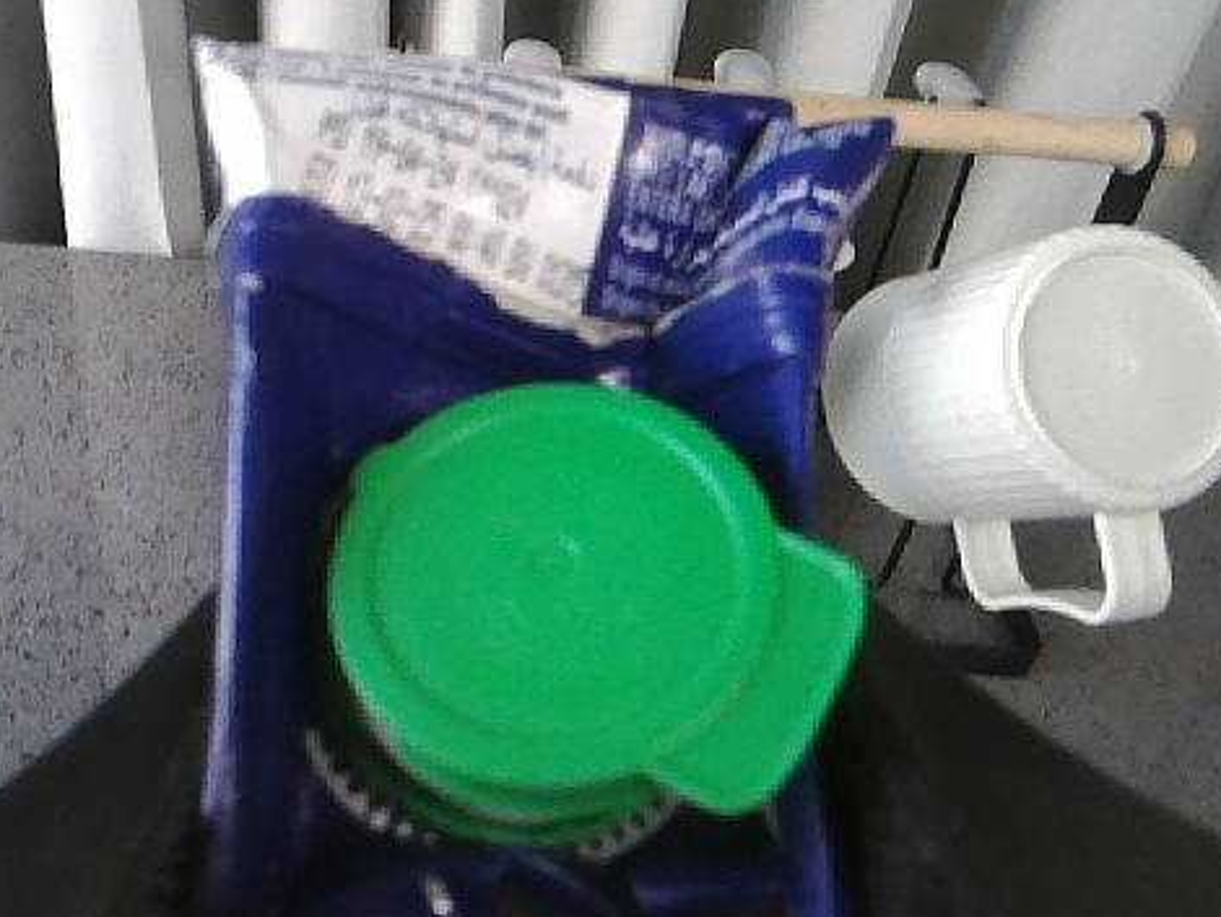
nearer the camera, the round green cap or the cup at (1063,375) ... The round green cap.
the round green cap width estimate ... 3.3 centimeters.
